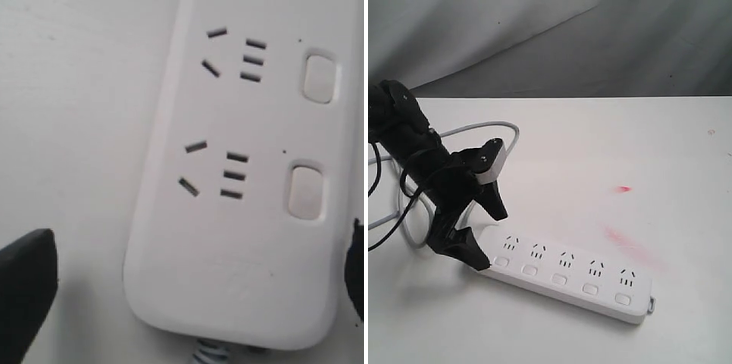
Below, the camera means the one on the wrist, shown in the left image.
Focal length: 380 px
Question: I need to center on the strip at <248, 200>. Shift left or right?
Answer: Right.

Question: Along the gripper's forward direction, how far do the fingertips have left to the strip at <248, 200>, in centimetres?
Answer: 1.4 cm.

